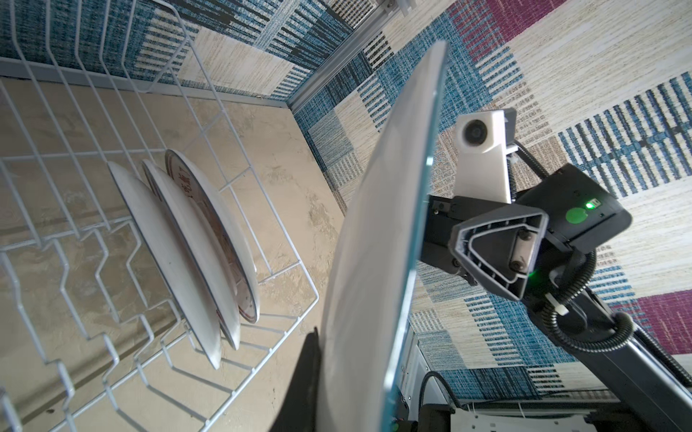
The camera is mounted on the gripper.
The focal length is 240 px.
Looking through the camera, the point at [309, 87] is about 710 millimeters away.
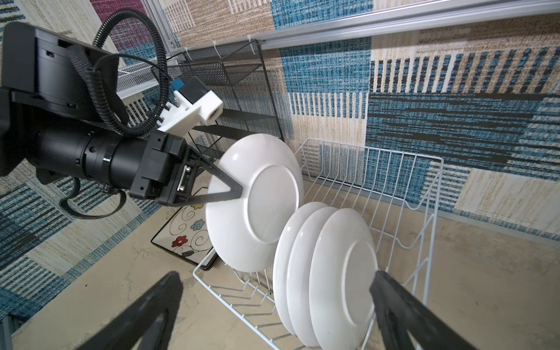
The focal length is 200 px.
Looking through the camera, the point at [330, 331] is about 253 millimeters away.
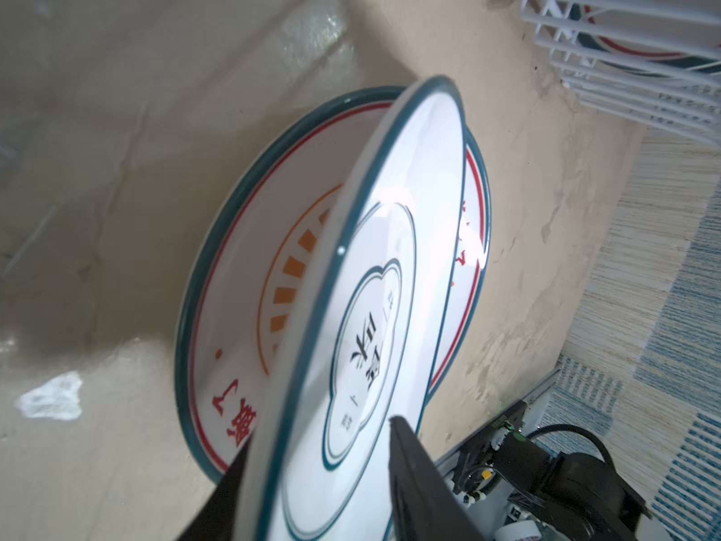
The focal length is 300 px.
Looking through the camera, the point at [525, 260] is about 349 millimeters away.
